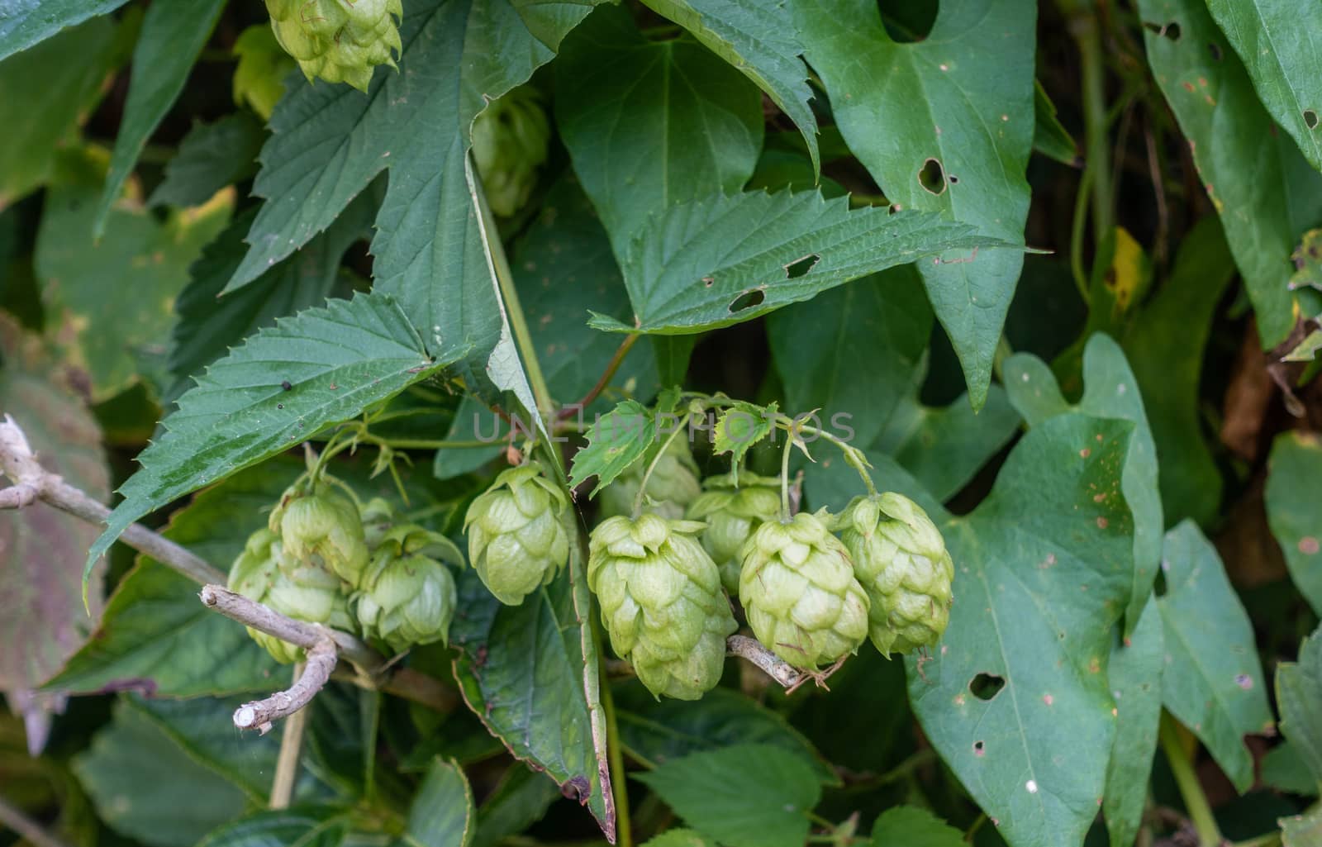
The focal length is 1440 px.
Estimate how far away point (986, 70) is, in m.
0.32
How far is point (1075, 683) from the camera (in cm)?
30.9
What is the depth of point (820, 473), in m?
0.33
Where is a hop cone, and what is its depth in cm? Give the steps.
Pixel: (661, 602)
Edges: (625, 517), (701, 695)
Apparent size = sqrt((701 - 625)**2 + (695 - 517)**2) = 194 px
Physical size ~ 3.6 cm
Distance = focal length * physical size / apparent size = 1440 * 3.6 / 194 = 26.7 cm
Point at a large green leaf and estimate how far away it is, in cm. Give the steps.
Pixel: (764, 255)
Edges: (590, 322), (995, 240)
Apparent size = sqrt((995 - 590)**2 + (322 - 240)**2) = 413 px
Physical size ~ 8.3 cm
Distance = focal length * physical size / apparent size = 1440 * 8.3 / 413 = 28.9 cm
